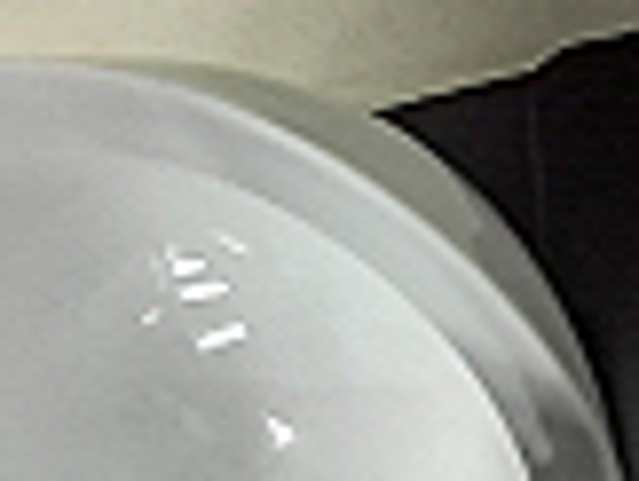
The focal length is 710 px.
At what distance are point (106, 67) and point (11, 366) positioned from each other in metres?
0.100

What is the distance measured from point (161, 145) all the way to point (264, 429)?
0.084 metres

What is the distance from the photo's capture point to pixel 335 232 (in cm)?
17.0

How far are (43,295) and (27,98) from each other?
6.1 centimetres

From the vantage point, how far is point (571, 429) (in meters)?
0.157

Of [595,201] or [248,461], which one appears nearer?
[248,461]

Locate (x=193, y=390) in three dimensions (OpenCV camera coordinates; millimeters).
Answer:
(-34, 42, 211)

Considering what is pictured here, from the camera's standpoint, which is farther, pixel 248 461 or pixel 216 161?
pixel 248 461

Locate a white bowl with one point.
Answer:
[185, 343]

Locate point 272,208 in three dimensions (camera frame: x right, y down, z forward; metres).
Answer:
(-0.011, -0.008, 0.180)

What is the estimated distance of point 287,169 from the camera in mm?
156

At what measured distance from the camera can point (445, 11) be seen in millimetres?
749

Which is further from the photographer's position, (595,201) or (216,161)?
(595,201)

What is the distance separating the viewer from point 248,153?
0.159 metres

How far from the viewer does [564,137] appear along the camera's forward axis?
43.4 centimetres

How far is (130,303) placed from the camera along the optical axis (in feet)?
0.686

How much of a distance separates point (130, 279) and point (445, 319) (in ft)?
0.299

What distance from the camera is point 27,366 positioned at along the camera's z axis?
21.8 cm
